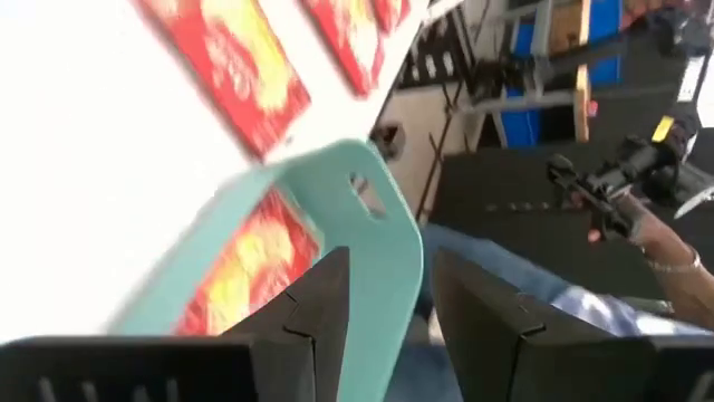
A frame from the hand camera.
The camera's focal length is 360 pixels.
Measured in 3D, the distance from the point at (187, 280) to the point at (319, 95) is 25.4 cm.
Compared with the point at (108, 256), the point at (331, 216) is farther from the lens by 12.6 cm.
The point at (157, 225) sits 26.6 cm from the camera.
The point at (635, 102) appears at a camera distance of 264.9 cm.
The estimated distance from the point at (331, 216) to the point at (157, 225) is 15.7 cm.
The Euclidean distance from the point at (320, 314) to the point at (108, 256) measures 23.7 cm.
